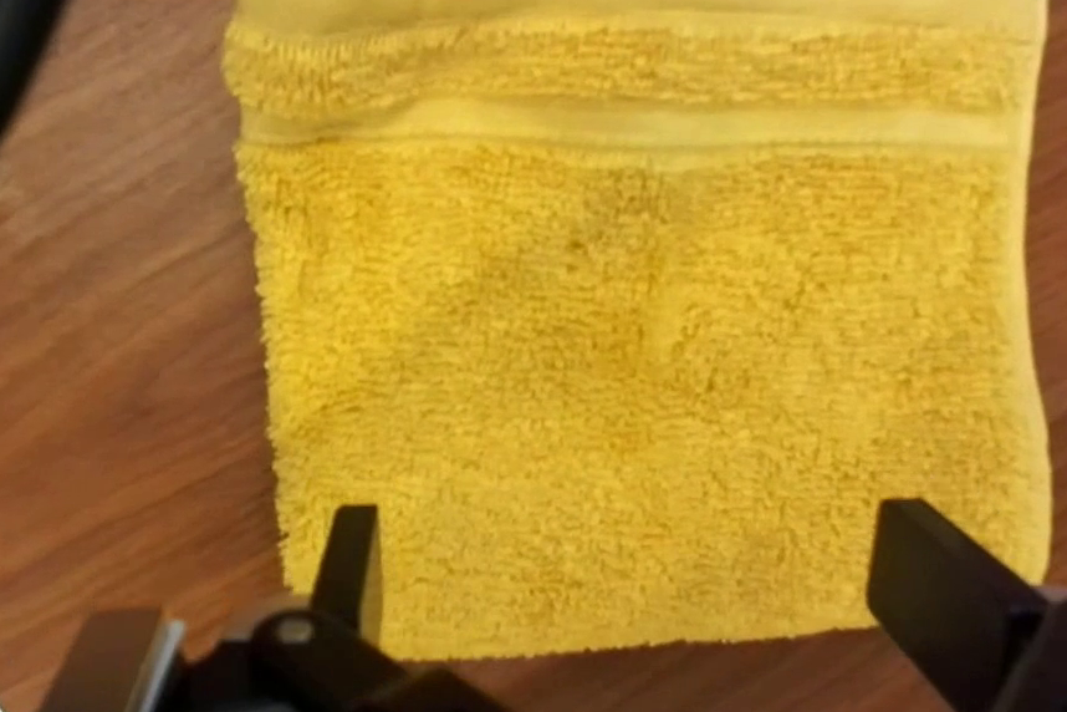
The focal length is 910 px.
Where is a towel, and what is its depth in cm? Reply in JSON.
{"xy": [636, 203], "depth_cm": 22.5}
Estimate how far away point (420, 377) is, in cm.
23.0
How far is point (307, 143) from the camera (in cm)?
21.6
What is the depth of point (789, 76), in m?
0.216
